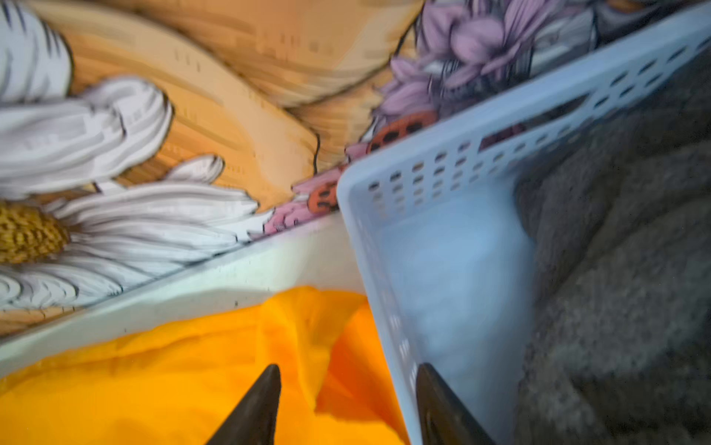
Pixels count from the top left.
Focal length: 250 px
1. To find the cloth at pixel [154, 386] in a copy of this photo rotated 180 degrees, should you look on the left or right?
right
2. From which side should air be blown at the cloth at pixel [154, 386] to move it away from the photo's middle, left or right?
right
